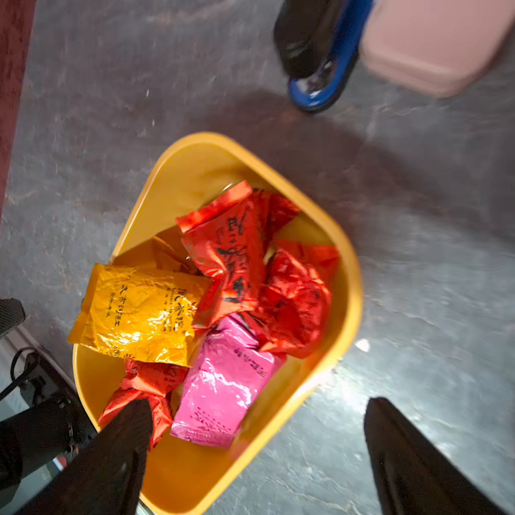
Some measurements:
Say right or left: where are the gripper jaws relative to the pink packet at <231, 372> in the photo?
right

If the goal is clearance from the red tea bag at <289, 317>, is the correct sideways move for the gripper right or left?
left

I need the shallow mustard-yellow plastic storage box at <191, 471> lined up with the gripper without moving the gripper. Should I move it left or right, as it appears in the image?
right

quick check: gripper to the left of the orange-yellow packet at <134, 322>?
no

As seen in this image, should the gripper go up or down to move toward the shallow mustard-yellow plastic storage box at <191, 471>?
down

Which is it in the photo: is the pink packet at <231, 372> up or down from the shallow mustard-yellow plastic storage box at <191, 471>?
up

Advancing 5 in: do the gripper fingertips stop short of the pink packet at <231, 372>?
no

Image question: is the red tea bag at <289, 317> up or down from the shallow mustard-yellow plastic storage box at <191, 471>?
up

